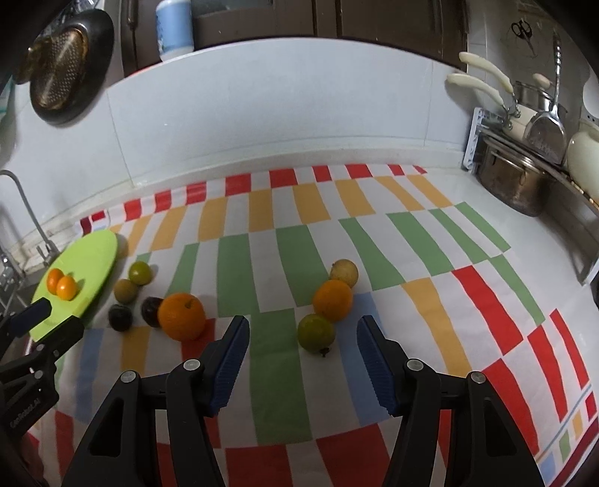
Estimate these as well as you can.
Which object, the wall tiles @ <262, 112> or the striped cloth @ <285, 262>, has more distance to the camera? Format: JSON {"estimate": "wall tiles"}
Less than 100 mm from the camera: is that where the surface at <331, 175> is? Format: JSON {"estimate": false}
How much distance separates the camera from the surface at <415, 345>? I need it in millimetres. Format: JSON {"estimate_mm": 160}
Depth of the surface at <280, 81> minus depth of the surface at <244, 290>? I need it in millimetres. Format: JSON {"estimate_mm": 72}
How far is the surface at <227, 298> from where the picture was taken? I need it in millimetres. Format: JSON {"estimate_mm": 203}
What is the depth value of the surface at <338, 309>? I need it in millimetres. Format: JSON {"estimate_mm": 168}
What is the distance between the camera and the surface at <358, 255>? I need it in millimetres. Format: JSON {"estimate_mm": 237}
